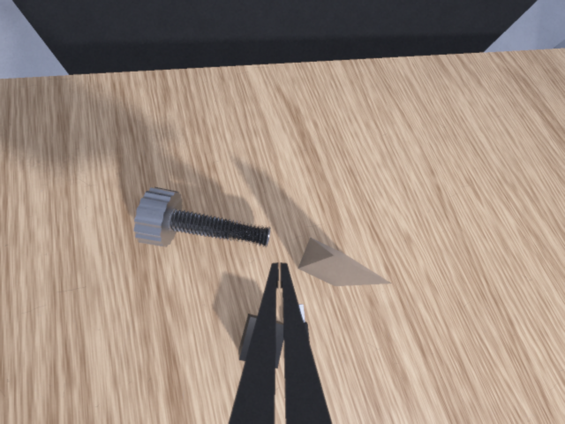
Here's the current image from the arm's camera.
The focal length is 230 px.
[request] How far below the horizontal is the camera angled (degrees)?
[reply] approx. 68°
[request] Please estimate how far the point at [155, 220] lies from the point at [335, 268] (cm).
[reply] approx. 14 cm
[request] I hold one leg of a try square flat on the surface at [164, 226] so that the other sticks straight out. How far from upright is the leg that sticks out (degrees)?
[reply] approx. 87°
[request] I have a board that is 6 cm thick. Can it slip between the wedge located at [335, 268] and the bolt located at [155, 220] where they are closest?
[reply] no
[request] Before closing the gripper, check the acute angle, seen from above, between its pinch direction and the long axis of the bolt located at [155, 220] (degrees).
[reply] approx. 9°
